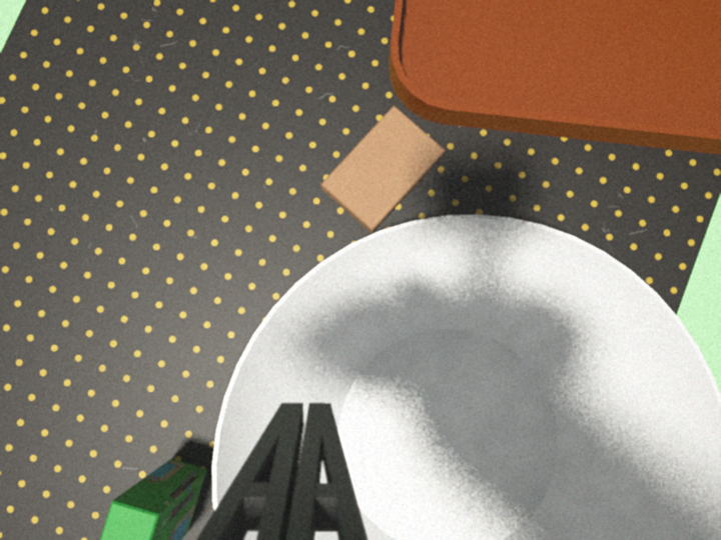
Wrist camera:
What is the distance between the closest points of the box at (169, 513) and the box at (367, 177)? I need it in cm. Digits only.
15.5
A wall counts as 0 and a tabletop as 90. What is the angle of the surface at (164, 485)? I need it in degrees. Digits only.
0
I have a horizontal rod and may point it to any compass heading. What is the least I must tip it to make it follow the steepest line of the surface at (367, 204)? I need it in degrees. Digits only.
0
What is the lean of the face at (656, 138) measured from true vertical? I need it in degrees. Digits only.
0
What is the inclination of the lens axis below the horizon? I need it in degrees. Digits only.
85
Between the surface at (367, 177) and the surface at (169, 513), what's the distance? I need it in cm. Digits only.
18.9
